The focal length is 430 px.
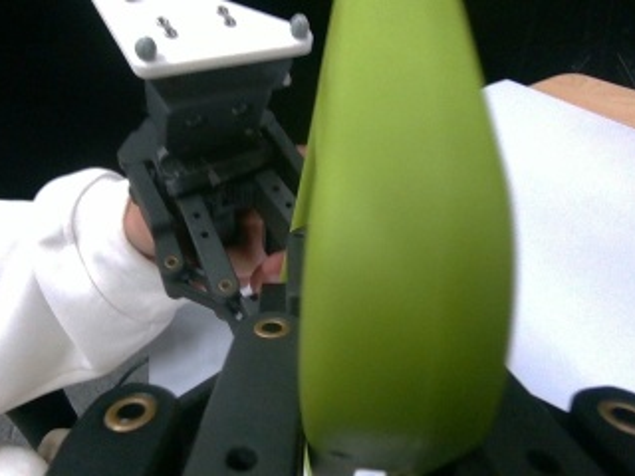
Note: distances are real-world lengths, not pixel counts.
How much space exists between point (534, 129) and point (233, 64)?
426mm

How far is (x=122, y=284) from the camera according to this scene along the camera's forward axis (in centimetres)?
25.2

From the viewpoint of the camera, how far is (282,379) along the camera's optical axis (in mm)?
62

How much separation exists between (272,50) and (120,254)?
6.08 inches

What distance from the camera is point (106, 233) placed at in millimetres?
243

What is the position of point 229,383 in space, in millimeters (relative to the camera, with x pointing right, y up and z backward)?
(-13, -21, -60)

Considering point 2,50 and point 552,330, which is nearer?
point 552,330

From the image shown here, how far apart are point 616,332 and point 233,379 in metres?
0.299

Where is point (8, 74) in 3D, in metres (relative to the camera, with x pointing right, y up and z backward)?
(-0.483, 0.257, -0.636)

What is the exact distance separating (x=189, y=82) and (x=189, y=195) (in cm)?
4.6

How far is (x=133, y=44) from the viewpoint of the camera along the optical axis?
0.457 ft

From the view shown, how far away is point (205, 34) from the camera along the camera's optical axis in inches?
5.91

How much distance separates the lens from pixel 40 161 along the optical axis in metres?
0.719

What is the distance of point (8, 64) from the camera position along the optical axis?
0.630 metres

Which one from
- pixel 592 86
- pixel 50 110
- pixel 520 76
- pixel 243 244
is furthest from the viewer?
pixel 520 76

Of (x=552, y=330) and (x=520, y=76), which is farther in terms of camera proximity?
(x=520, y=76)

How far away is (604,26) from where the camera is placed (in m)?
1.302

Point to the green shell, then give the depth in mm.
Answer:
(403, 266), 44 mm
